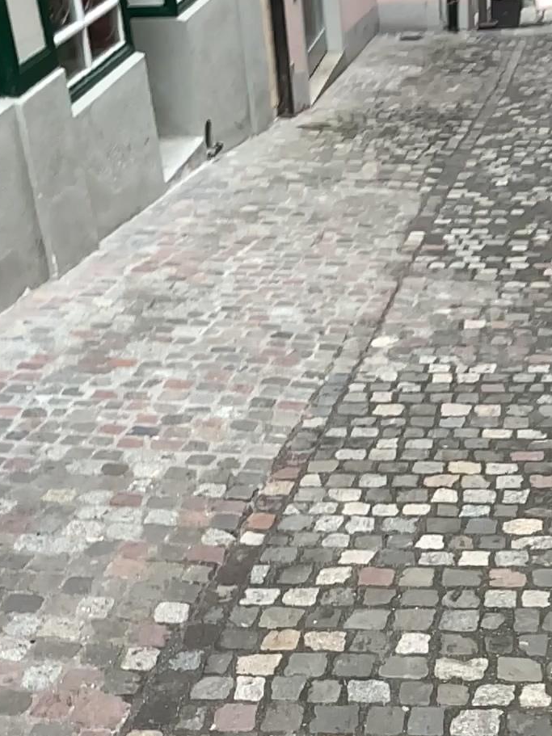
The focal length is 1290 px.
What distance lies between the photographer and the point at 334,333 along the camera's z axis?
15.9ft

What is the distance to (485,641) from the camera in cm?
288

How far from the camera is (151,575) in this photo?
3291 millimetres

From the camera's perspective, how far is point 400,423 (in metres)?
4.12

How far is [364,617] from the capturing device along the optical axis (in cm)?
304

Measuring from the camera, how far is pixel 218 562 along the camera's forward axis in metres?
3.34

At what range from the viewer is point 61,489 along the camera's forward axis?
3766 mm
